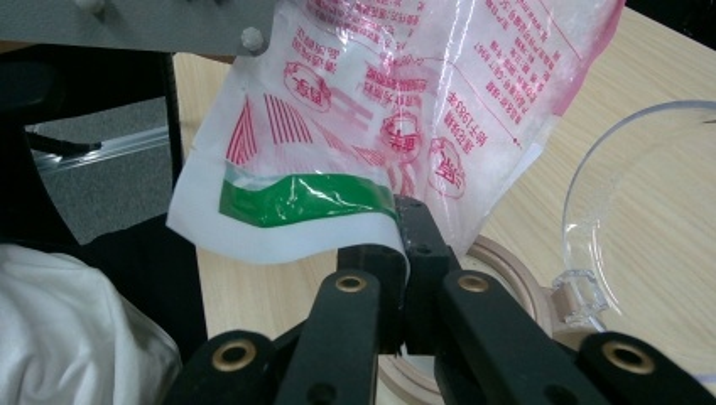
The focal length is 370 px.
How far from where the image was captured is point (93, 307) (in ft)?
0.957

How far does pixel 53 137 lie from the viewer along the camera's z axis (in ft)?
4.289

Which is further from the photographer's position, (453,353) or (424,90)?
(424,90)

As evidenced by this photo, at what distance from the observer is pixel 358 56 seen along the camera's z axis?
5.64 inches

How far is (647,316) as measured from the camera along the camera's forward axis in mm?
238

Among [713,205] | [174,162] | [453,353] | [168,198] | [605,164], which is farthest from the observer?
[168,198]

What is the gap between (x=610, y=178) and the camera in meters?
0.140

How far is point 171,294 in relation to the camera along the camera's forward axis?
0.348m

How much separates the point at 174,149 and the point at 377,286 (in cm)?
37.5

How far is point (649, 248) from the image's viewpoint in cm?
26.8

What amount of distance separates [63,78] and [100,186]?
3.146 ft

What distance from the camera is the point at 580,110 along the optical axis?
368 millimetres

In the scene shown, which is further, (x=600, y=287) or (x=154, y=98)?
(x=154, y=98)

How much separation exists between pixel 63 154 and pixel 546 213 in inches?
58.55

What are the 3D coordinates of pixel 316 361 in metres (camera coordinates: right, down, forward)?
(-0.006, 0.024, 0.054)

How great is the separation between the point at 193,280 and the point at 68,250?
0.140 m

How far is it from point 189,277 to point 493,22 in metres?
0.340

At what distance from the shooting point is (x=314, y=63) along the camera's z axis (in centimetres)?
14.2

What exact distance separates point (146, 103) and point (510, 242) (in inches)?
59.58

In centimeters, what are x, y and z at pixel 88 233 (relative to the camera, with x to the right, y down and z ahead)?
(-77.9, 9.3, 105.5)

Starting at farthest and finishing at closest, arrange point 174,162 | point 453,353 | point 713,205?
1. point 174,162
2. point 713,205
3. point 453,353

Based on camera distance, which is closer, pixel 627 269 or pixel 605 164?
pixel 605 164

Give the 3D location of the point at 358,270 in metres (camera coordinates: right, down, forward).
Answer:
(0.000, 0.015, 0.079)
